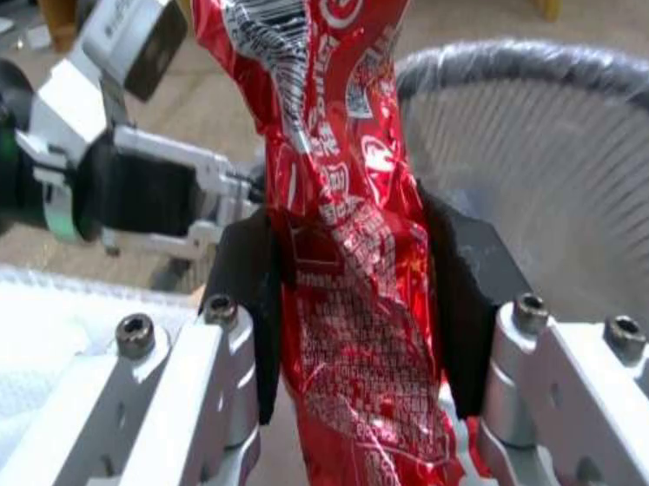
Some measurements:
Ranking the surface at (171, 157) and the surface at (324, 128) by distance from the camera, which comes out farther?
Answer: surface at (171, 157)
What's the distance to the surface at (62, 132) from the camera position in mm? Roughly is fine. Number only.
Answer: 175
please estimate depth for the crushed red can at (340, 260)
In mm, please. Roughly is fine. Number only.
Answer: 98
